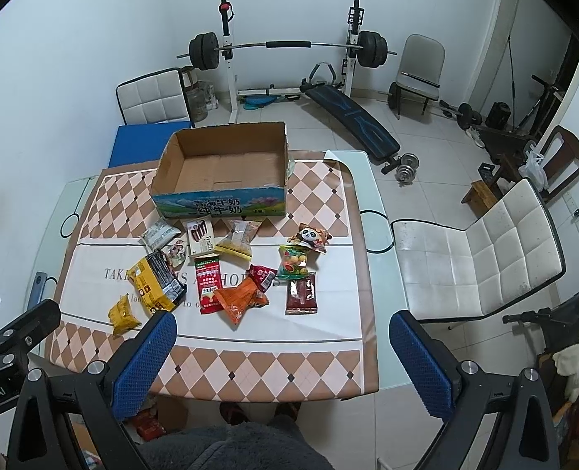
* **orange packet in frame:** yes
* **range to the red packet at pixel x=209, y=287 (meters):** 0.549
